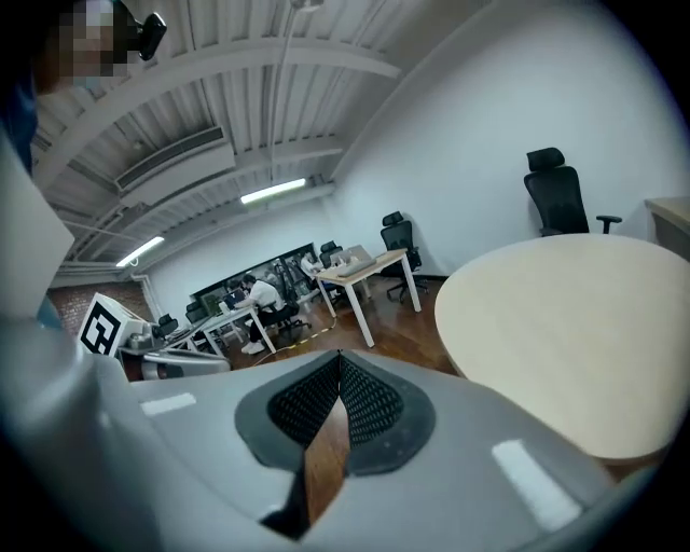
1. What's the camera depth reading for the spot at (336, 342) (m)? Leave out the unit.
1.69
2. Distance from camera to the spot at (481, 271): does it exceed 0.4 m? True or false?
true
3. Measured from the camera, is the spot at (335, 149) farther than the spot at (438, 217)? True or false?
true
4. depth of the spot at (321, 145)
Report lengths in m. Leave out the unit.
2.19
